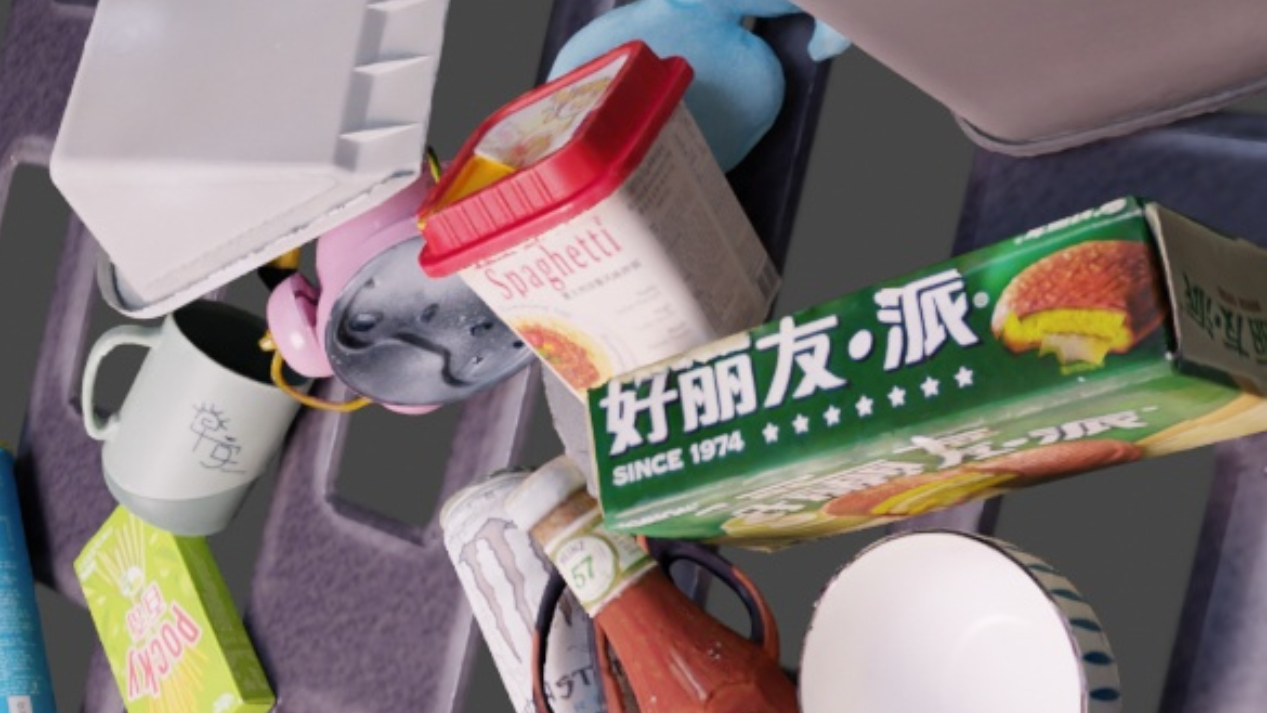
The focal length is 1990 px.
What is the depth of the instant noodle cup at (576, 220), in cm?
83.5
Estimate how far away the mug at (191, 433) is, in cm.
105.5
